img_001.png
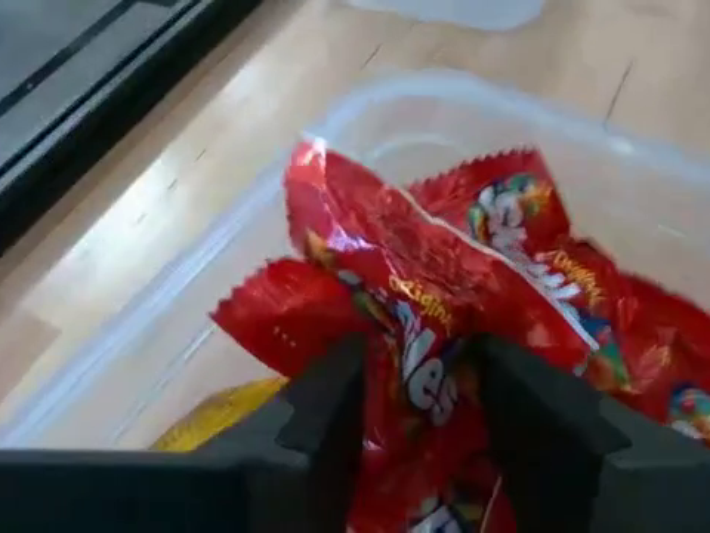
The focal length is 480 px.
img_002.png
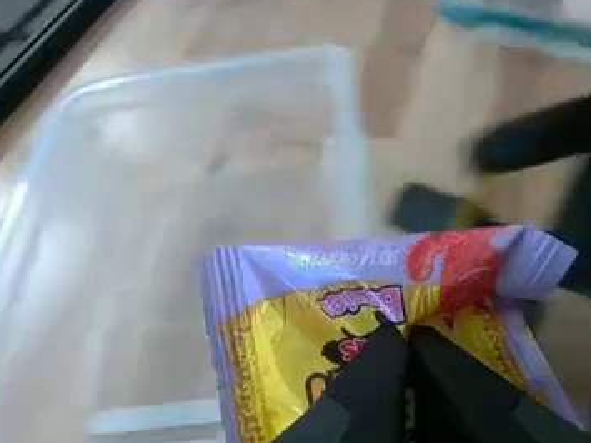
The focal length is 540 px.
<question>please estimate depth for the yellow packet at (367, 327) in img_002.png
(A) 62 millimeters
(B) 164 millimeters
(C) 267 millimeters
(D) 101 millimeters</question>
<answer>(D) 101 millimeters</answer>
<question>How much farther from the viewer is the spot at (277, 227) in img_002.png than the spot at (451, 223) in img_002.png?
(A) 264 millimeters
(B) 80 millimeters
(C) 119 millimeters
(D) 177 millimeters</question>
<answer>(C) 119 millimeters</answer>
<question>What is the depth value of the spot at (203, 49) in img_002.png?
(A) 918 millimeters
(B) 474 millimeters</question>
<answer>(B) 474 millimeters</answer>
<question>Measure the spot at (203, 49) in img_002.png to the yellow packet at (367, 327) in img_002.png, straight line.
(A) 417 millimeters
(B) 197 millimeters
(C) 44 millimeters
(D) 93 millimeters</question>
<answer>(A) 417 millimeters</answer>
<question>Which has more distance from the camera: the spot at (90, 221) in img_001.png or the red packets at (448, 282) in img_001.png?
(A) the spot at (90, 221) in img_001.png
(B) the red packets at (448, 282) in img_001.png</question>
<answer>(A) the spot at (90, 221) in img_001.png</answer>
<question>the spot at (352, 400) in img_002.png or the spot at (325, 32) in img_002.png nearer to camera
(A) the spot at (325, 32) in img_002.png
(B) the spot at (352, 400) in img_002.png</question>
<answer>(B) the spot at (352, 400) in img_002.png</answer>
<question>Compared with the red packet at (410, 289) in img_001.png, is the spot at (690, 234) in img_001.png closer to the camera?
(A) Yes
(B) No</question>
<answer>(B) No</answer>
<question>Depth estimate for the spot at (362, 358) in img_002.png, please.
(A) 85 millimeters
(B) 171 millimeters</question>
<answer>(A) 85 millimeters</answer>
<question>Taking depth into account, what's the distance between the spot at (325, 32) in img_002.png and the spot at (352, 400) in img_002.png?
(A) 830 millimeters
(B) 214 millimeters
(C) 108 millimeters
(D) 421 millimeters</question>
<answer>(D) 421 millimeters</answer>
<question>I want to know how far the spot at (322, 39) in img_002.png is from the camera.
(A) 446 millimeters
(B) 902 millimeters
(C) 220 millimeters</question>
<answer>(A) 446 millimeters</answer>
